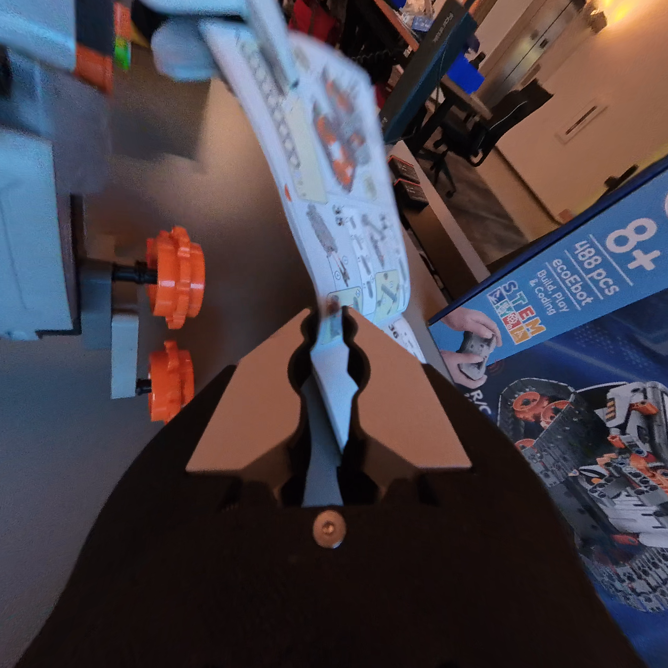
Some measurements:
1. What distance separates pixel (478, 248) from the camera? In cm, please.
About 261.8 cm.
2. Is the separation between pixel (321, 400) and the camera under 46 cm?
yes
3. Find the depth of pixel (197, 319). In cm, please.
Estimated at 16.9 cm.
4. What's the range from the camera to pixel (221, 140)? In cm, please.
Its depth is about 26.5 cm.
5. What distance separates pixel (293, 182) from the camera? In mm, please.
Depth: 145 mm.
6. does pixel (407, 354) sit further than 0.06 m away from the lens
yes
